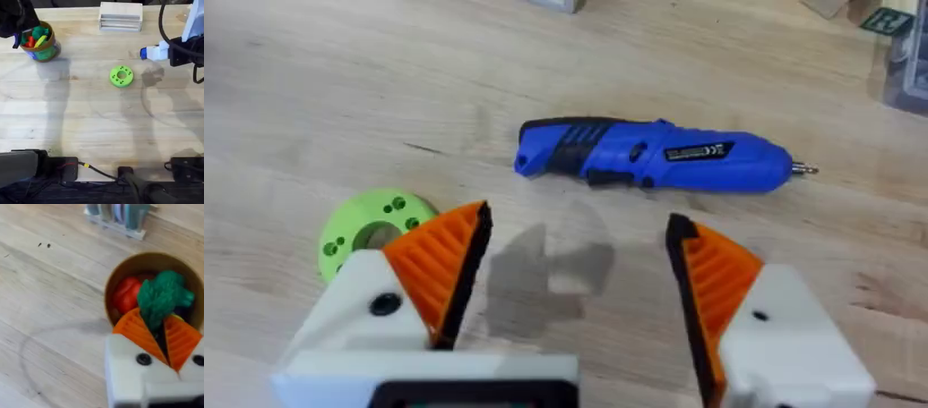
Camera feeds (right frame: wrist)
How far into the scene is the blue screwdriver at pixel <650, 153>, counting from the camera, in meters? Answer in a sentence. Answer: The distance from the camera to the blue screwdriver at pixel <650, 153> is 0.293 m.
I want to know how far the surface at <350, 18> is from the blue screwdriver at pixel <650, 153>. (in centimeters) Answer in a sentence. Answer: As the crow flies, the surface at <350, 18> to the blue screwdriver at pixel <650, 153> is 28.5 cm.
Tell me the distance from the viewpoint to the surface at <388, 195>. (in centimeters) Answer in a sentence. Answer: The surface at <388, 195> lies at roughly 30.8 cm from the camera.
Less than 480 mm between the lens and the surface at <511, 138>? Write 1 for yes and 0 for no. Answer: 1
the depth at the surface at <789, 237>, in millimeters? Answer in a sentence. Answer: The range from the camera to the surface at <789, 237> is 325 mm.
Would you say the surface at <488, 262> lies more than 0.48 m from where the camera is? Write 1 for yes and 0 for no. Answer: 0
